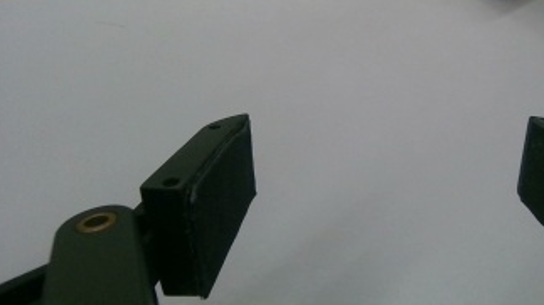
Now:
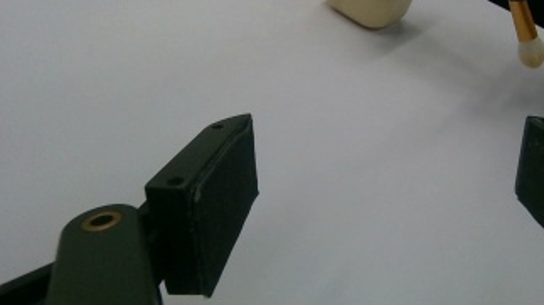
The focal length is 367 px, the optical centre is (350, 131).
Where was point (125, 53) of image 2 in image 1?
[271, 9]
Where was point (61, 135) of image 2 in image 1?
[231, 69]
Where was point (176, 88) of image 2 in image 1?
[314, 38]
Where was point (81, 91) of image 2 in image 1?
[241, 37]
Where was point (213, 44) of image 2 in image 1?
[341, 4]
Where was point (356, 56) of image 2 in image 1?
[474, 17]
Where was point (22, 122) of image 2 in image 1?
[203, 57]
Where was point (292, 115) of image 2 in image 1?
[417, 64]
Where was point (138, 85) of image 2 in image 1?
[284, 34]
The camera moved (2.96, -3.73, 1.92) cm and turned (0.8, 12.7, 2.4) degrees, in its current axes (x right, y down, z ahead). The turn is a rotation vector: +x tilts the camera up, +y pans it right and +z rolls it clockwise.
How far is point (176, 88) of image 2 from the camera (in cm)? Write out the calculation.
In image 1: (314, 38)
Lens distortion: small
Without the rotation = (314, 38) rotated by (-0.8, -12.7, -2.4) degrees = (225, 42)
Shift in x = 225 − 176 = 49 px
Pixels from centre = 225 − 350 = -125 px
Depth = (focal length × move right − pixels from centre × move ahead) ÷ shift = (367 × 2.96 − (-125) × 1.92) ÷ 49 = (1086.32 − (-240)) ÷ 49 = 1326.32 ÷ 49 = 27.1 cm
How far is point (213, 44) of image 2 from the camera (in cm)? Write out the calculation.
In image 1: (341, 4)
Lens distortion: small
Without the rotation = (341, 4) rotated by (-0.8, -12.7, -2.4) degrees = (253, 8)
Shift in x = 253 − 213 = 40 px
Pixels from centre = 253 − 350 = -97 px
Depth = (focal length × move right − pixels from centre × move ahead) ÷ shift = (367 × 2.96 − (-97) × 1.92) ÷ 40 = (1086.32 − (-186.24)) ÷ 40 = 1272.56 ÷ 40 = 31.8 cm
